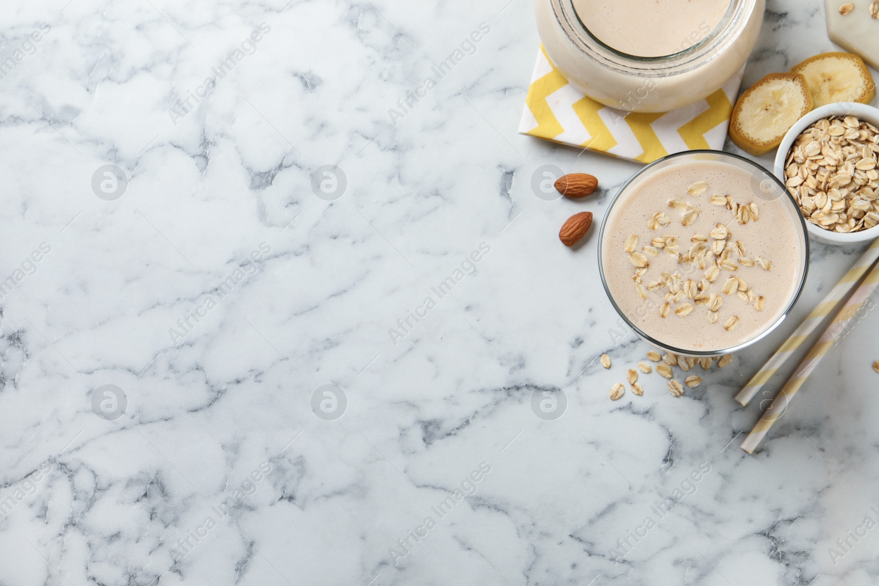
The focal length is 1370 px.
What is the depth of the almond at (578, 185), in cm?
71.9
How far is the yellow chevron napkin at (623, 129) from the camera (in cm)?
71.5
